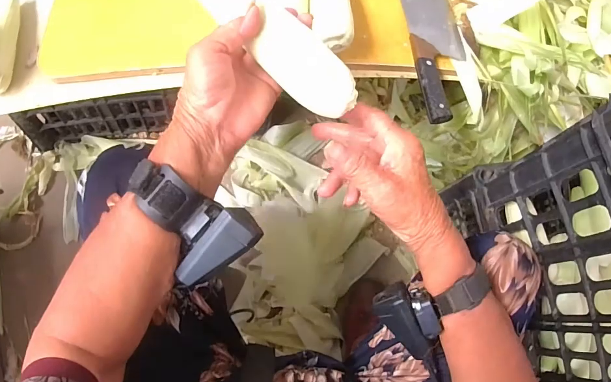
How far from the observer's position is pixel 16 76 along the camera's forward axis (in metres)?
0.407

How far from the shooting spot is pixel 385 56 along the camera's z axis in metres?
0.497

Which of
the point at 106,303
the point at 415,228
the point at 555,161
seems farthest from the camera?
the point at 555,161

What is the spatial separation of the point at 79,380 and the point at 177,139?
17.8 centimetres

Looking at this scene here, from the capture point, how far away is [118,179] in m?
0.293

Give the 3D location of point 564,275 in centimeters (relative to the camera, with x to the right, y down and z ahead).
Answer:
(35.8, 11.5, 46.2)

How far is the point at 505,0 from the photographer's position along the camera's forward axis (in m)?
0.499

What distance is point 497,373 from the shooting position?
295 millimetres

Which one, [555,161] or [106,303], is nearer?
[106,303]

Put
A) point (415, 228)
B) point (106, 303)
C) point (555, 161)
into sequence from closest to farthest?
1. point (106, 303)
2. point (415, 228)
3. point (555, 161)

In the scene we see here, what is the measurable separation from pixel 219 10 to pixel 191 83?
3.39 inches

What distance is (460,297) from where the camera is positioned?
30.3 centimetres

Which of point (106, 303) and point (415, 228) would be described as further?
point (415, 228)

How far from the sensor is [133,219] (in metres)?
0.254

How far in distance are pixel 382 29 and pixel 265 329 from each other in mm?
490

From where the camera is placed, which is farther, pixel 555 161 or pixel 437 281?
pixel 555 161

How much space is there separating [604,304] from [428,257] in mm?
425

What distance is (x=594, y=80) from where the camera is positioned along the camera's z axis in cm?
55.5

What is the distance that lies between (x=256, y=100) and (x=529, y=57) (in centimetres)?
41.2

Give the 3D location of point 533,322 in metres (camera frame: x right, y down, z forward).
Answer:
(0.325, 0.186, 0.482)

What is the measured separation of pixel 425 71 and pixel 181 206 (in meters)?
0.362

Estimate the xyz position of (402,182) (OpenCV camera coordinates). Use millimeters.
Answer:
(73, -7, 296)

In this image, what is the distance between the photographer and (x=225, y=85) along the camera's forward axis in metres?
0.266
